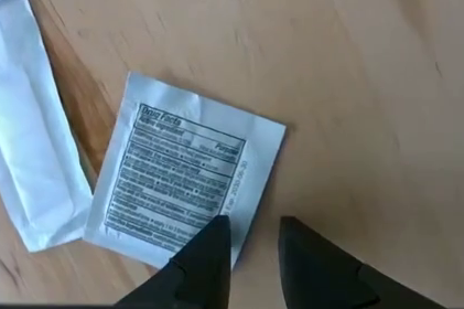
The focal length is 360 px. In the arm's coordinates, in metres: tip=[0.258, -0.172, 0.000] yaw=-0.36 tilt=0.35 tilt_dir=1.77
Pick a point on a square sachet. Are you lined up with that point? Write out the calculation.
Square sachet: pixel (183, 177)
Where the gripper would land: (259, 237)
Error right in the picture ~ -0.023 m
Error up in the picture ~ 0.018 m
Picture right, in the arm's axes = (cos(yaw), sin(yaw)) = (cos(-0.36), sin(-0.36)) = (0.936, -0.352)
Picture up, in the arm's axes = (-sin(yaw), cos(yaw)) = (0.352, 0.936)
Move = error right * picture right + error up * picture up = -0.023 * (0.936, -0.352) + 0.018 * (0.352, 0.936) = (-0.015, 0.025) m
Goal = tip + move = (0.258, -0.172) + (-0.015, 0.025) = (0.243, -0.147) m
Length of the move = sqrt((-0.015)**2 + 0.025**2) = 0.029 m
Lined up (within 0.02 m)? 0.029 >= 0.02, so no
